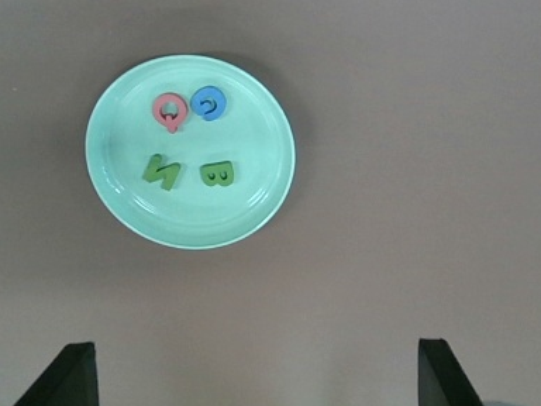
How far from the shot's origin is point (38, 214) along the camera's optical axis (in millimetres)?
577

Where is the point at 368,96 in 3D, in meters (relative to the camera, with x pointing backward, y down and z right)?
(-0.518, -0.103, 0.095)

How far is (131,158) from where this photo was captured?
1.785 ft

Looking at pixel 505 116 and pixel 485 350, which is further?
pixel 485 350

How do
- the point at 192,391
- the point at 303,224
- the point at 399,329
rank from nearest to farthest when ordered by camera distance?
the point at 303,224 < the point at 399,329 < the point at 192,391

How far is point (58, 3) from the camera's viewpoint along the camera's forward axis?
484 millimetres

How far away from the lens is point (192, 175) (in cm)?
55.2

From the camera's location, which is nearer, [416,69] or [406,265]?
[416,69]

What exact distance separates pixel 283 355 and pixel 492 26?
426 mm

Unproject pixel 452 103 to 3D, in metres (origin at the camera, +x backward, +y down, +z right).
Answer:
(-0.520, -0.097, 0.179)

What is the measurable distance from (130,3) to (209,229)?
0.232m

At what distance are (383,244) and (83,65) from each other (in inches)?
13.92

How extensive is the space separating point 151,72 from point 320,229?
23.5 cm

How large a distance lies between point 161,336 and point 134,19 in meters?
0.354

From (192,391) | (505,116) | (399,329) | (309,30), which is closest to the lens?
(309,30)

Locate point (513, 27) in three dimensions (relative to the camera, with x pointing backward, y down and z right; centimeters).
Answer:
(-48.7, -16.4, 22.8)

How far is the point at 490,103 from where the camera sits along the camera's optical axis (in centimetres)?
52.0

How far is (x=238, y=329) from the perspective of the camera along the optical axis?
2.094 ft

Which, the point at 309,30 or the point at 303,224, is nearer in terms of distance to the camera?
the point at 309,30

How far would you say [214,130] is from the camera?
531mm

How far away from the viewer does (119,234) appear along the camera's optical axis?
0.586 meters

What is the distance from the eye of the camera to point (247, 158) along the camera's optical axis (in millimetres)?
543

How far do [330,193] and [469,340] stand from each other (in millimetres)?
255
